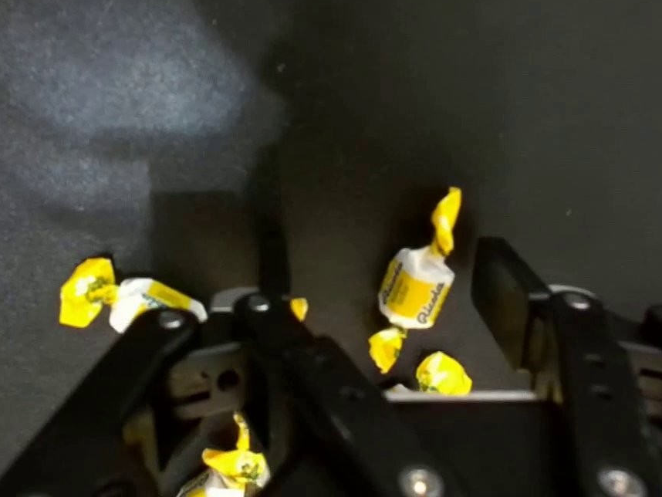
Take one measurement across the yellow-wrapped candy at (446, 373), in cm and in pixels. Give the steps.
Physical span ≈ 1.8 cm
Opposite edges: (417, 369), (467, 376)
Span in pixels = sqrt((467 - 417)^2 + (376 - 369)^2) = 50 px
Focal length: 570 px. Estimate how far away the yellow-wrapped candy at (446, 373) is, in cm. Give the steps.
Distance from the camera = focal length * physical span / span in pixels = 570 * 1.8 / 50 = 20.5 cm
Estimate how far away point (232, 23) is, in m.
0.147
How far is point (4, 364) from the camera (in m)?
0.175
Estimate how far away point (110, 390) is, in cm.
9.5
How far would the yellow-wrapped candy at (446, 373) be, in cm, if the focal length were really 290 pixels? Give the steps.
Distance from the camera = focal length * physical span / span in pixels = 290 * 1.8 / 50 = 10.4 cm
